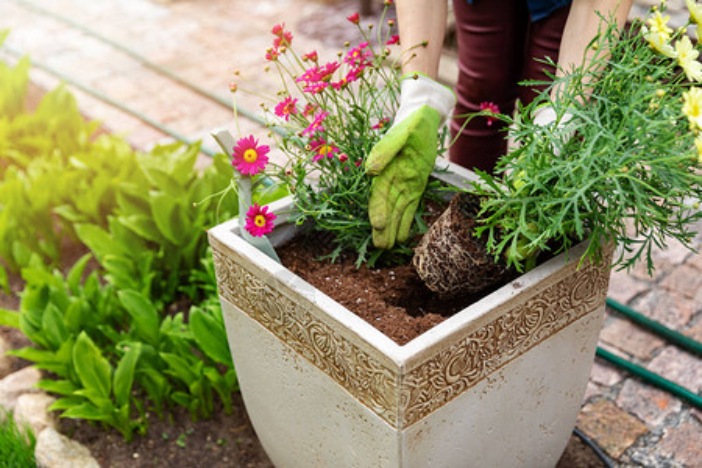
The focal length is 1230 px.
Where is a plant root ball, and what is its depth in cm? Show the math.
Location: (456, 253)
Opposite edges: (454, 197), (457, 295)
Apparent size = √((457 − 454)² + (295 − 197)²) = 98 px
Physical size ≈ 11.2 cm
Distance from the camera = focal length × physical size ÷ apparent size = 1230 × 11.2 ÷ 98 = 140.6 cm
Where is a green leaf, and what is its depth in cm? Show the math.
Location: (92, 365)
Opposite edges: (78, 336), (106, 397)
Apparent size = √((106 − 78)² + (397 − 336)²) = 67 px
Physical size ≈ 9.4 cm
Distance from the camera = focal length × physical size ÷ apparent size = 1230 × 9.4 ÷ 67 = 172.6 cm
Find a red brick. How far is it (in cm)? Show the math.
Location: (610, 426)
Opposite edges: (582, 411), (635, 440)
Apparent size = √((635 − 582)² + (440 − 411)²) = 60 px
Physical size ≈ 8.8 cm
Distance from the camera = focal length × physical size ÷ apparent size = 1230 × 8.8 ÷ 60 = 180.4 cm
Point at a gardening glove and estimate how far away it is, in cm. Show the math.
Location: (406, 158)
Opposite edges: (379, 247), (429, 78)
Apparent size = √((429 − 379)² + (247 − 78)²) = 176 px
Physical size ≈ 20.5 cm
Distance from the camera = focal length × physical size ÷ apparent size = 1230 × 20.5 ÷ 176 = 143.3 cm
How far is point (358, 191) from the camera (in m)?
1.496
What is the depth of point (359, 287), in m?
1.456
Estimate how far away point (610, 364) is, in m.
1.908
